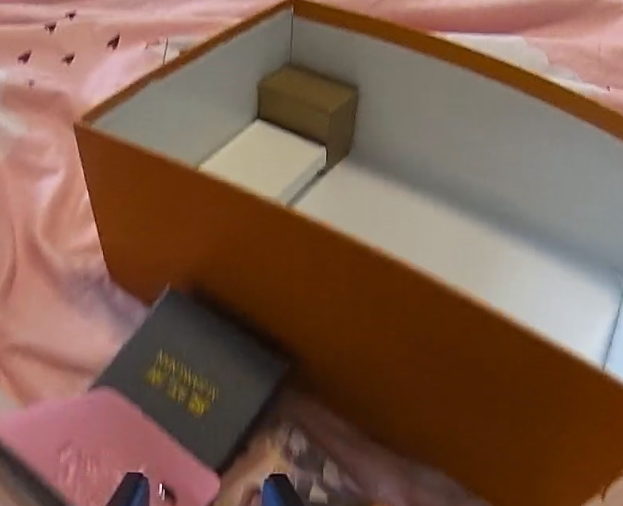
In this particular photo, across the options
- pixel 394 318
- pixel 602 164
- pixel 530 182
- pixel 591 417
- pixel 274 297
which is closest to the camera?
pixel 591 417

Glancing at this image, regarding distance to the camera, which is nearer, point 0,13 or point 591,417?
point 591,417

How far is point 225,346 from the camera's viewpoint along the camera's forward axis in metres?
0.281

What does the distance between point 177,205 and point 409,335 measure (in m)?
0.119

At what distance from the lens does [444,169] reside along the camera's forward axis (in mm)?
435

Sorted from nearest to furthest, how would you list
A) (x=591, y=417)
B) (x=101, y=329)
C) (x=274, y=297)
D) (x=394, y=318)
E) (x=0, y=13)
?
(x=591, y=417), (x=394, y=318), (x=274, y=297), (x=101, y=329), (x=0, y=13)

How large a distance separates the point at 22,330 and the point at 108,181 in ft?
0.332

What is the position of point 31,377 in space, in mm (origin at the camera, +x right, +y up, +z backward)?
(-149, -65, -289)

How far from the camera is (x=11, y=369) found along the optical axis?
11.43 inches

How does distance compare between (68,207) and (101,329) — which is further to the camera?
(68,207)

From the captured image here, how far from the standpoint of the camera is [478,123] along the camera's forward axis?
39.7 cm

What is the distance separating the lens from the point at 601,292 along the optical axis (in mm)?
384

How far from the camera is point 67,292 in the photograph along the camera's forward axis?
0.331 metres

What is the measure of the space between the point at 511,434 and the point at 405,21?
43.5cm

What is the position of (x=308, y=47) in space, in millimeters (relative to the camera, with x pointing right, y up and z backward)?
(2, 154, -430)

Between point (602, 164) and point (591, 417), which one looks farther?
point (602, 164)

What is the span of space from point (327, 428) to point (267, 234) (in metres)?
0.109

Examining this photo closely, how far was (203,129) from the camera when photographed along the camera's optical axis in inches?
15.03

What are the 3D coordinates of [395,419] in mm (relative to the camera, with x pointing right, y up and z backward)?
(42, -78, -277)

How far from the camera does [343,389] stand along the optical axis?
285 millimetres

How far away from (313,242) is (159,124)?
150 millimetres

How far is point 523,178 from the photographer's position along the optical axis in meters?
0.402

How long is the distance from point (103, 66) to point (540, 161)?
364mm
